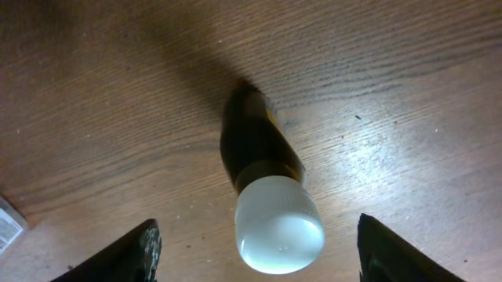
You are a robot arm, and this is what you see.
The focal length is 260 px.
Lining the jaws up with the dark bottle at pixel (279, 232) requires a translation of 10 mm to the right and 12 mm up.
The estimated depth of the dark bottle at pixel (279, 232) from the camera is 80 mm.
